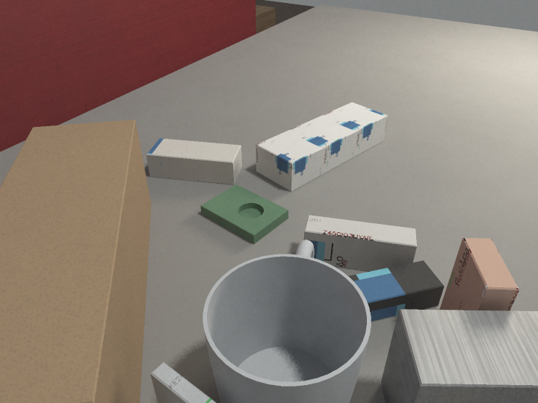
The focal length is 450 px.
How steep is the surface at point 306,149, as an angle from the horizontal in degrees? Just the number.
0
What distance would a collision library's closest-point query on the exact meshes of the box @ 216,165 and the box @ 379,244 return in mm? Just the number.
116
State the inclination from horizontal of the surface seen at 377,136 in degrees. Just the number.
90
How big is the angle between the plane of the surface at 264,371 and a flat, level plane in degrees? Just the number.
0
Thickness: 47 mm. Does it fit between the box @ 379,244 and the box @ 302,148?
Yep
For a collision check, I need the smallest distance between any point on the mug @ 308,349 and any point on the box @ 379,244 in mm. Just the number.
40
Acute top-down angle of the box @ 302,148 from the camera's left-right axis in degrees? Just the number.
43
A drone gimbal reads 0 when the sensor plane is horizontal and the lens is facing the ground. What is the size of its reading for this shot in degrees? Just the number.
54
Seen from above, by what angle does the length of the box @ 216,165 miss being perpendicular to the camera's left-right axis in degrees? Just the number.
80
